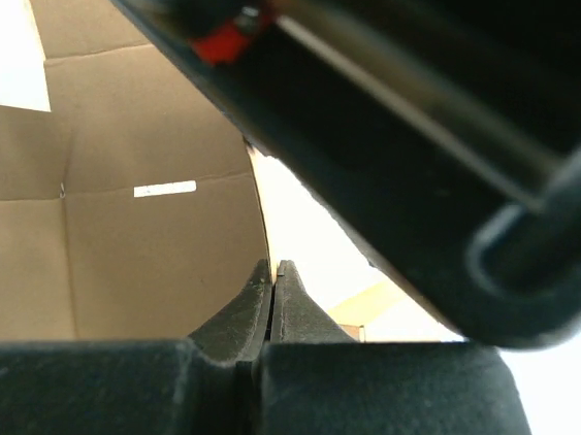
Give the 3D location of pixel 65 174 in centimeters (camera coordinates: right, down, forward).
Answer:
(-10.9, -2.1, 19.6)

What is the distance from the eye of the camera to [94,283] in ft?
0.637

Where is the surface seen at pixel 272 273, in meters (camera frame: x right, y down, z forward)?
(-0.006, 0.018, 0.128)

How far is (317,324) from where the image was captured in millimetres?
86

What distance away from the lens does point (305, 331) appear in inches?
3.23

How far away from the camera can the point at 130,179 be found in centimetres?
19.4

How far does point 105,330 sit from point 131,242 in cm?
4.2

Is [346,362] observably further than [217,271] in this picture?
No

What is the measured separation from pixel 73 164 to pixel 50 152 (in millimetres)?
11

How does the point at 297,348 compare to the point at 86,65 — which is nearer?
the point at 297,348

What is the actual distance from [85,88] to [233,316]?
0.152 metres

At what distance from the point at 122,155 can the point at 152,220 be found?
0.111 ft

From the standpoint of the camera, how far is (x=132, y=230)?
194 millimetres

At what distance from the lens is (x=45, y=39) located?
0.610 feet

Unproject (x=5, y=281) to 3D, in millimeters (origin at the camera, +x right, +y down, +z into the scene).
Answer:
(-126, 29, 179)

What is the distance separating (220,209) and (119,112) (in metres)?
0.066

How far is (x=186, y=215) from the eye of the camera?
0.190 metres

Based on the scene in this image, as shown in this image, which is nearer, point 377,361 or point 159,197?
point 377,361

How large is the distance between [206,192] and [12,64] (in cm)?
10.5

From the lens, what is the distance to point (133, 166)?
0.633 feet

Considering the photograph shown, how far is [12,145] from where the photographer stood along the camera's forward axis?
18.0 cm
